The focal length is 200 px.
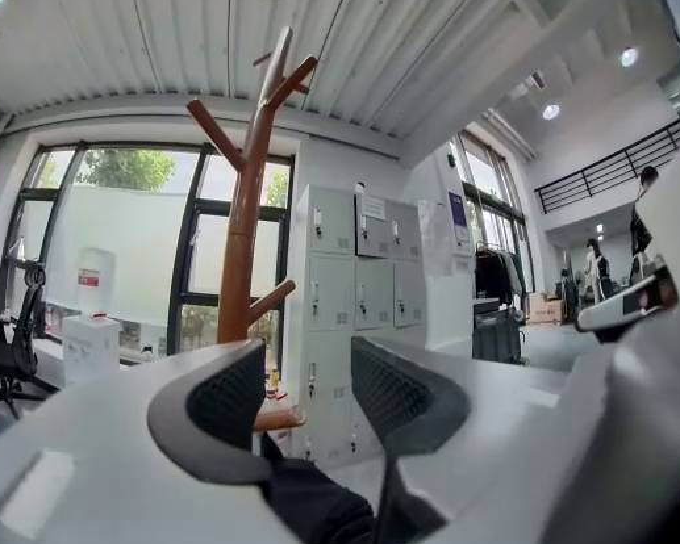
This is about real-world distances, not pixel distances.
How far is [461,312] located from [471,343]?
1.013 feet

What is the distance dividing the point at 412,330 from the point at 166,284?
2018mm

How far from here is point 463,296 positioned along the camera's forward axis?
1.550 meters

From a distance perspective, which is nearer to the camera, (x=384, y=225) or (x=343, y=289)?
(x=343, y=289)

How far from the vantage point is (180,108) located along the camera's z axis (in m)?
1.090

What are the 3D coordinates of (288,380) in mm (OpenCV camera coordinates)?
(-337, 763, 1283)

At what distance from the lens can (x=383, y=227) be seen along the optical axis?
1.351 m

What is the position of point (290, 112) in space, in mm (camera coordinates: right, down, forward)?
(-465, -1575, 1535)

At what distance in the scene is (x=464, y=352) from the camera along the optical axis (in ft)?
4.903

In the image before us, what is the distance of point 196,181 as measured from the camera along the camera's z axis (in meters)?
1.451

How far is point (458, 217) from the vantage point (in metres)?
2.526

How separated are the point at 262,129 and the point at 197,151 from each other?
215.7 centimetres

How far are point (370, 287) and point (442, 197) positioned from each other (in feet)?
6.609

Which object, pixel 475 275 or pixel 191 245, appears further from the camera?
pixel 475 275

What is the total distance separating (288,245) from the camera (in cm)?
179.9

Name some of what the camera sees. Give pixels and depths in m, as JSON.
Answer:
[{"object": "coat rack", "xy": [245, 239], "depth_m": 0.184}]

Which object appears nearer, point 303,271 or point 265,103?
point 265,103

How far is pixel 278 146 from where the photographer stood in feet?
5.685
